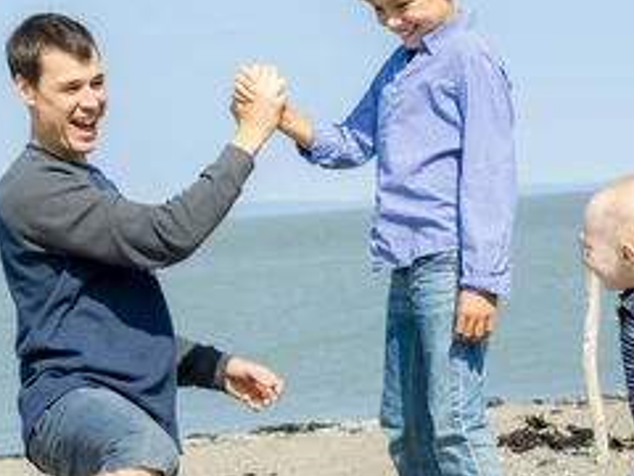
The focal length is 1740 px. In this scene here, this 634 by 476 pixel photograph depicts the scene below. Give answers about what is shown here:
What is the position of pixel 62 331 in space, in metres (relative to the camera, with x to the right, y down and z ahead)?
(-0.96, 0.35, 6.50)

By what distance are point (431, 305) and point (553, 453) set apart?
570 centimetres

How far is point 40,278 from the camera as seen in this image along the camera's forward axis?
653 centimetres

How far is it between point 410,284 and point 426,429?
587mm

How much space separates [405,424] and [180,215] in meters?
1.36

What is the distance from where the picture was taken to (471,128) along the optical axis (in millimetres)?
6714

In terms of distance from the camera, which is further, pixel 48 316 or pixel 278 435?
pixel 278 435

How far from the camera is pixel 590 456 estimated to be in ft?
39.1

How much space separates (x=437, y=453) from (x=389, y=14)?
1738 millimetres

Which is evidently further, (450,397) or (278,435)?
(278,435)

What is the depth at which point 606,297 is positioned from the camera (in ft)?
130

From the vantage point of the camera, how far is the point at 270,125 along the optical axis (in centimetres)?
670

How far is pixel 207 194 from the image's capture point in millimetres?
6344

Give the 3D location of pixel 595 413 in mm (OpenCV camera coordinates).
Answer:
(1843, 1164, 11599)

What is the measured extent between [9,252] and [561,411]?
35.9ft

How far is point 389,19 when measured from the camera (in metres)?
6.95

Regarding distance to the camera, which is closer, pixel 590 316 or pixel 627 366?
pixel 627 366

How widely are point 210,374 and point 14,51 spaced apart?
1.50 metres

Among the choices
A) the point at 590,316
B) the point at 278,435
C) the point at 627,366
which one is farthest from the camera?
the point at 278,435

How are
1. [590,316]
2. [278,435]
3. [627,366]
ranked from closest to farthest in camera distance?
[627,366]
[590,316]
[278,435]

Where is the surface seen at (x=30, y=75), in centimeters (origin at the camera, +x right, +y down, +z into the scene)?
(-110, -62, 665)

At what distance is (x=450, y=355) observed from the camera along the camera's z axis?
22.0 ft

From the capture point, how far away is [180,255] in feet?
20.9
